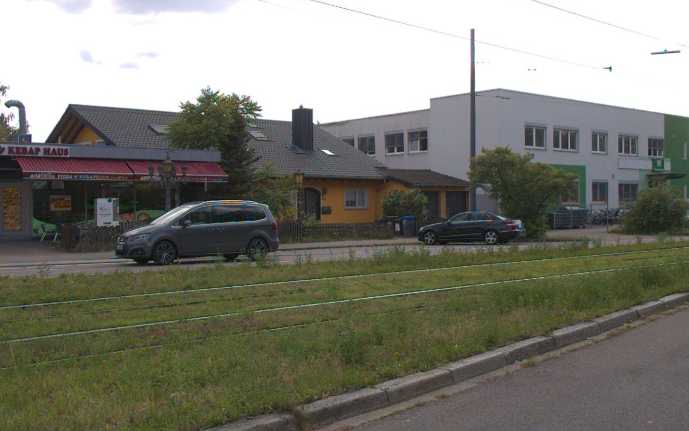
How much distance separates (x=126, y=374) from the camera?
6445mm

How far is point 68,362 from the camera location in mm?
7154

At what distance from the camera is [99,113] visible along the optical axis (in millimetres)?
44974

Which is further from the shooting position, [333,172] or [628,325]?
[333,172]

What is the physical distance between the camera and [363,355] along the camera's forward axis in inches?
274

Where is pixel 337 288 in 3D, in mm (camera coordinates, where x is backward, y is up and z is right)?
(-13816, -1260, -134)

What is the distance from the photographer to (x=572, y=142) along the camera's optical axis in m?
62.2

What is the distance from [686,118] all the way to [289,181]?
50.5 m

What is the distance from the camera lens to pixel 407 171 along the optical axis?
52460 millimetres

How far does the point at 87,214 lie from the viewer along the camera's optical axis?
3387 centimetres

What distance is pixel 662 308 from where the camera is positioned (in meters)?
10.8

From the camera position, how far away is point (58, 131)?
1828 inches

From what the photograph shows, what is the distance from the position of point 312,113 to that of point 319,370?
44.2 meters

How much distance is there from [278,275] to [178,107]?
997 inches

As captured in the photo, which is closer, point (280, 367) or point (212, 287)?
point (280, 367)

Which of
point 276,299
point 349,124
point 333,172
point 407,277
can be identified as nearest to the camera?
point 276,299

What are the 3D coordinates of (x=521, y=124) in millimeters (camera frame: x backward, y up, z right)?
(-55742, 6209, 12666)

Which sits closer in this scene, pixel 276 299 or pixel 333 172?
pixel 276 299

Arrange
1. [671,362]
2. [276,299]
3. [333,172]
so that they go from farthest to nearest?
[333,172], [276,299], [671,362]

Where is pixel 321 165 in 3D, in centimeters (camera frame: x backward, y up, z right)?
(-4721, 291, -140)

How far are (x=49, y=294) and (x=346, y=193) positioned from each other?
118ft

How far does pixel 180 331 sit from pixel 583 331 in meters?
4.56

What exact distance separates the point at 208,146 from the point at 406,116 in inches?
1015
